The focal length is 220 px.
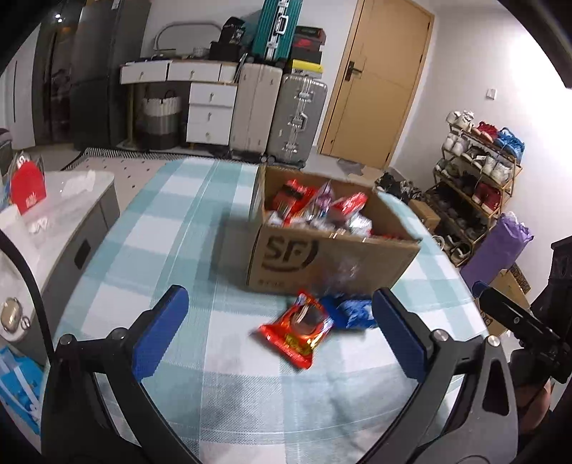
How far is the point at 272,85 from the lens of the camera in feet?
5.151

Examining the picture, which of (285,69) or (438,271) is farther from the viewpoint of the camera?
(285,69)

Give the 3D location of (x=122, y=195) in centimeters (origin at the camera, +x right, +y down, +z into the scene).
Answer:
(-112.2, -21.1, 125.0)

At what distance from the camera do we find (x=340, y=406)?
0.624 feet

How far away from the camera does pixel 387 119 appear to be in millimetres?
2492

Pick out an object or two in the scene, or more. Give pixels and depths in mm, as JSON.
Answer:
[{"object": "red foil cookie packet", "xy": [299, 330], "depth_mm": 250}, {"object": "blue foil cookie packet", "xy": [352, 314], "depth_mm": 269}, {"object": "teal-and-white checked tablecloth", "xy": [179, 232], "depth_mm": 363}, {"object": "open brown cardboard box", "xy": [333, 257], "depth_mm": 267}]

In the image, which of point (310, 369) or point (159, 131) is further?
point (159, 131)

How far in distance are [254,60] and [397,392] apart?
2.126 m

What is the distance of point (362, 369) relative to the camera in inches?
9.26

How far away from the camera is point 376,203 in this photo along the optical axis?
395 mm

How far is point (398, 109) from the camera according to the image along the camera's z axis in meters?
2.400

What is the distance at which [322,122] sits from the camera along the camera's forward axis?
2.486 metres

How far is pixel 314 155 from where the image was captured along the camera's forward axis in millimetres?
2578

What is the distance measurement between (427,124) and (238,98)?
240.0 centimetres

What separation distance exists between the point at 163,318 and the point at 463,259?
7.169 ft

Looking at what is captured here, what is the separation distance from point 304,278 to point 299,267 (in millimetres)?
23

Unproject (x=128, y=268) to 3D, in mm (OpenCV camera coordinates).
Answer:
(-232, 67, 271)

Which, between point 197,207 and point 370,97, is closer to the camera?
point 197,207
